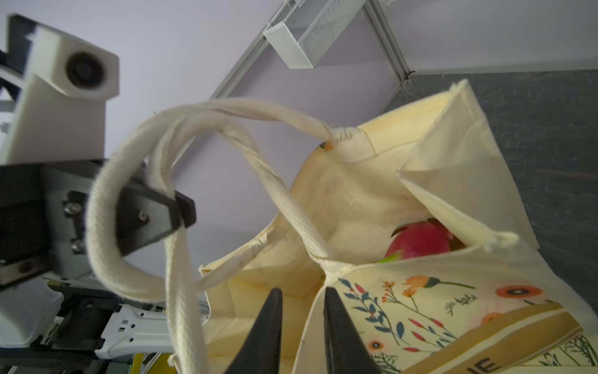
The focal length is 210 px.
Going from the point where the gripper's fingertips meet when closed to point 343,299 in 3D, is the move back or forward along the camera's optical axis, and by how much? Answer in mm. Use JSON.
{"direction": "forward", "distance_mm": 60}

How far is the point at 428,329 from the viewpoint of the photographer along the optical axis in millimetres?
169

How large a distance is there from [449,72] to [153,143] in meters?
0.695

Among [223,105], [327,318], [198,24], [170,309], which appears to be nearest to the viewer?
[327,318]

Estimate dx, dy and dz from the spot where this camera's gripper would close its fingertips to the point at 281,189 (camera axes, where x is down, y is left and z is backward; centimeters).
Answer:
(-4.4, 1.2, -4.4)

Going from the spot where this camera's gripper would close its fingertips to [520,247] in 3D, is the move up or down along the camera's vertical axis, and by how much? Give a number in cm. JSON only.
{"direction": "up", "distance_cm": 2.3}

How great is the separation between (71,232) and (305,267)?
9.92 inches

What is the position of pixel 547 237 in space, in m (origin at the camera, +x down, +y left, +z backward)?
(0.074, -0.335, -0.285)

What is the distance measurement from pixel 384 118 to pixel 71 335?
49.8cm

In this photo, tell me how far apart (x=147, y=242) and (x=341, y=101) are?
0.658 m

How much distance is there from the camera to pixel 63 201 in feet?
0.395

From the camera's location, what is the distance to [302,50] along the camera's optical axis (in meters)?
0.425

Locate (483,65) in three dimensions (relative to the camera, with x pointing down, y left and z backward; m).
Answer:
(-0.253, -0.430, -0.495)

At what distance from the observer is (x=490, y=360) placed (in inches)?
7.06

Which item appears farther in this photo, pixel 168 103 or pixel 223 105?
pixel 168 103

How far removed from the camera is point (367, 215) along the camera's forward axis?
30.3 cm

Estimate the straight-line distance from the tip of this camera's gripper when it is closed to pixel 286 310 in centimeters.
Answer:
25.3

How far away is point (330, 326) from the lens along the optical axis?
71 millimetres

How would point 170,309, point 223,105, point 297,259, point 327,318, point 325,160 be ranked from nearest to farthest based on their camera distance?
point 327,318
point 170,309
point 223,105
point 325,160
point 297,259

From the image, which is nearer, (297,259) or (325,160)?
(325,160)

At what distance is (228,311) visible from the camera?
0.827ft

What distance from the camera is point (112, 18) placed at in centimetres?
42.4

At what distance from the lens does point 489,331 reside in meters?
0.168

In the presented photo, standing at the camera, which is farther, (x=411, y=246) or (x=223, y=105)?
(x=411, y=246)

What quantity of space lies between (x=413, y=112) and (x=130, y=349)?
0.493 m

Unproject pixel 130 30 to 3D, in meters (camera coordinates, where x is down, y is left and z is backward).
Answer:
(-0.294, 0.362, -0.439)

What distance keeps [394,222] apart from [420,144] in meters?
0.195
